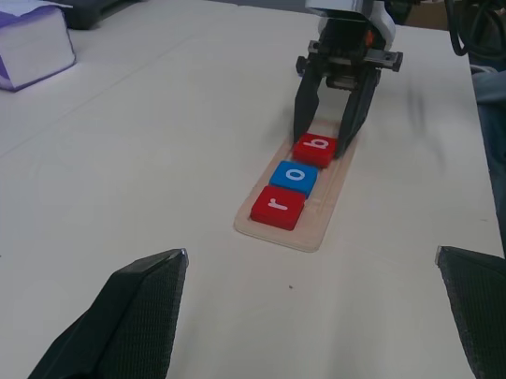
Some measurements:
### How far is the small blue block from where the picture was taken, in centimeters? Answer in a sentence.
The distance between the camera and the small blue block comes out to 27.7 centimeters.

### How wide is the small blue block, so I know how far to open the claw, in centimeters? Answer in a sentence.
A grasp on the small blue block requires a jaw opening of about 3.1 centimeters.

